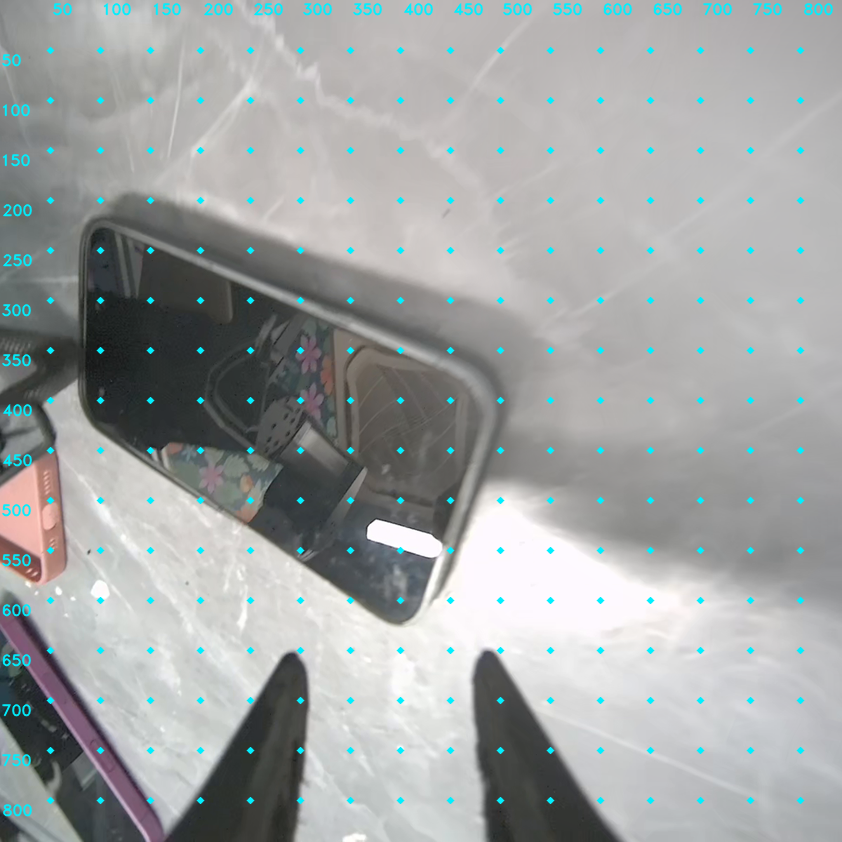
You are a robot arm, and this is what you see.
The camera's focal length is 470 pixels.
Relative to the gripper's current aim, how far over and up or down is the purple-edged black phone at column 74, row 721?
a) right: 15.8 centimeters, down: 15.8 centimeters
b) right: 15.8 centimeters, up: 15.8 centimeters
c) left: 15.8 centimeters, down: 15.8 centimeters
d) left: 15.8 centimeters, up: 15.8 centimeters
c)
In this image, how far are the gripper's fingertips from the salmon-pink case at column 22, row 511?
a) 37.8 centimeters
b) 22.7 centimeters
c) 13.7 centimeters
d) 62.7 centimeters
b)
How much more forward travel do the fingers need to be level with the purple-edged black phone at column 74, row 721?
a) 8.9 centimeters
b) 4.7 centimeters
a)
